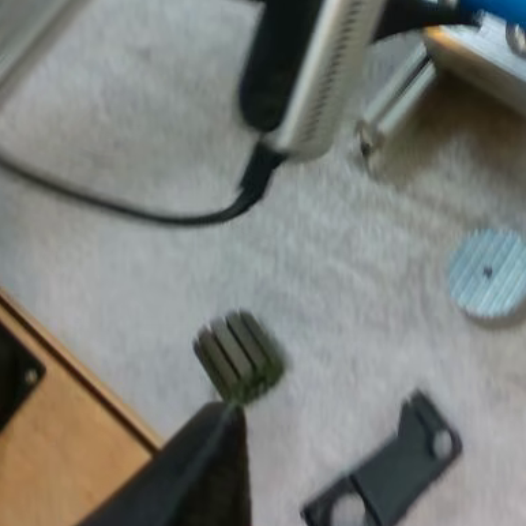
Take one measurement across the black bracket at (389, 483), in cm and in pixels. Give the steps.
Actual size ≈ 3.3 cm
Endpoints: (366, 461), (411, 504)
Apparent size = √((411 − 366)² + (504 − 461)²) = 62 px
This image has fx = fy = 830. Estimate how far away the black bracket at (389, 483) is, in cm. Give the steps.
Depth = focal length × actual size / apparent size = 830 × 3.3 / 62 = 44.2 cm
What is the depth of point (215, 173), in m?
0.575
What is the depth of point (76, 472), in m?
0.523
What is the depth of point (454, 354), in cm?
46.9
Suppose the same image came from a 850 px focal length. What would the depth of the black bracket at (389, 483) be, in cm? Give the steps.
Depth = focal length × actual size / apparent size = 850 × 3.3 / 62 = 45.2 cm
